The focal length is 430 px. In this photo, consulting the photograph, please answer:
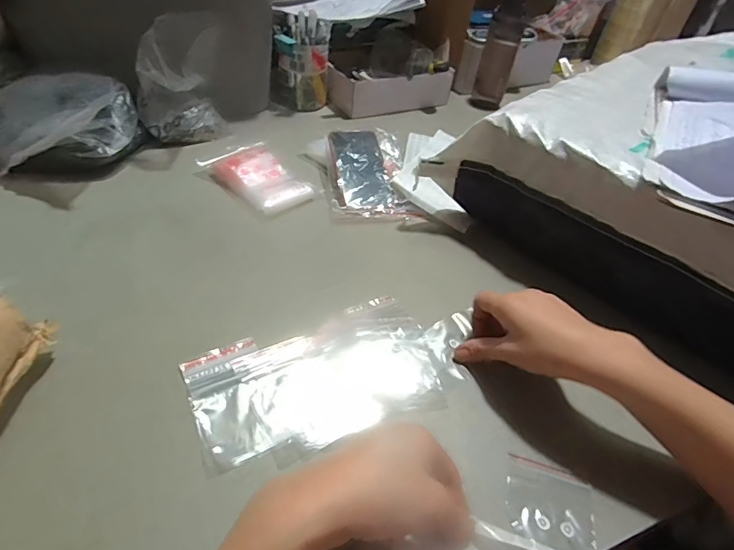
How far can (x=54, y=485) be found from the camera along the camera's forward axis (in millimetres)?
314

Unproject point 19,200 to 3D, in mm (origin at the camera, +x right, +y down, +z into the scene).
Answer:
(-433, -93, 542)

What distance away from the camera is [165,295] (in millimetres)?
459

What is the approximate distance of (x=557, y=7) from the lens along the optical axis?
43.27 inches

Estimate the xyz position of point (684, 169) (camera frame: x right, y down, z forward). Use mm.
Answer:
(314, -104, 430)

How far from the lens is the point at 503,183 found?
0.54 meters

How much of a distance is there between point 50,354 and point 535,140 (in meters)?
0.53

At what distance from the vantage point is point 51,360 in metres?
0.39

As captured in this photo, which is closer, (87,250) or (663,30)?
(87,250)

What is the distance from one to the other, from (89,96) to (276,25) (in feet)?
1.18

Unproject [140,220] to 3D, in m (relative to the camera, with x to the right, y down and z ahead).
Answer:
(-0.279, -0.067, 0.537)

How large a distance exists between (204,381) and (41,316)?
0.17m

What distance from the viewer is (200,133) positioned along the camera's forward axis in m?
0.69

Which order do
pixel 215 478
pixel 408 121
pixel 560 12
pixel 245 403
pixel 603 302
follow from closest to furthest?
pixel 215 478
pixel 245 403
pixel 603 302
pixel 408 121
pixel 560 12

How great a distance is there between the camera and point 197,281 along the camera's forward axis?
48.3 cm

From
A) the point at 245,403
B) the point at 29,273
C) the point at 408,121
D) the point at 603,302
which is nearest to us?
the point at 245,403

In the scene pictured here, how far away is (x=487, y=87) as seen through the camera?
2.982 ft

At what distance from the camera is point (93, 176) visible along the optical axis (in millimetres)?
596

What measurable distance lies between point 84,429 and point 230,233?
0.890ft

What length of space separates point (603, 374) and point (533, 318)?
0.07 metres

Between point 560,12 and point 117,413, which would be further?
point 560,12

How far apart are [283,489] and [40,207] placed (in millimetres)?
508

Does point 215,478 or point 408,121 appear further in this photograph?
point 408,121
